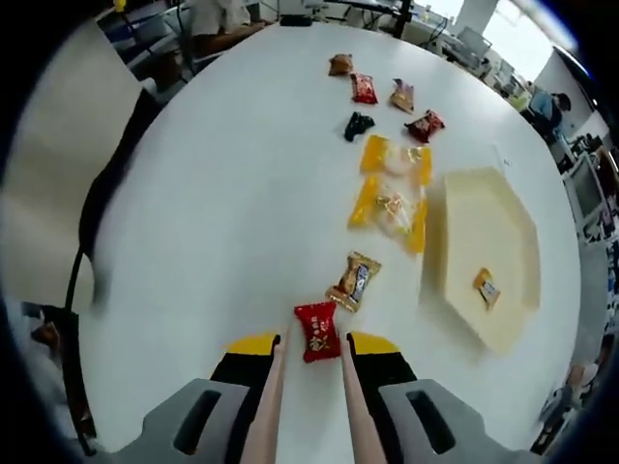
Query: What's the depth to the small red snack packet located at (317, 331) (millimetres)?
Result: 137 millimetres, roughly.
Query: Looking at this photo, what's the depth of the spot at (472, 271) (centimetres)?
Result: It's roughly 16.1 centimetres from the lens.
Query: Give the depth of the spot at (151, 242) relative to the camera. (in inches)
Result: The camera is 6.1 inches from the spot at (151, 242).
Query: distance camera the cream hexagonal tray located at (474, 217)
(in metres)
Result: About 0.177 metres from the camera.
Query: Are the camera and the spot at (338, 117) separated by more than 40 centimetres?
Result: no
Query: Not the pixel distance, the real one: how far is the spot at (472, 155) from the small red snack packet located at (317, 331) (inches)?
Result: The distance is about 12.2 inches.
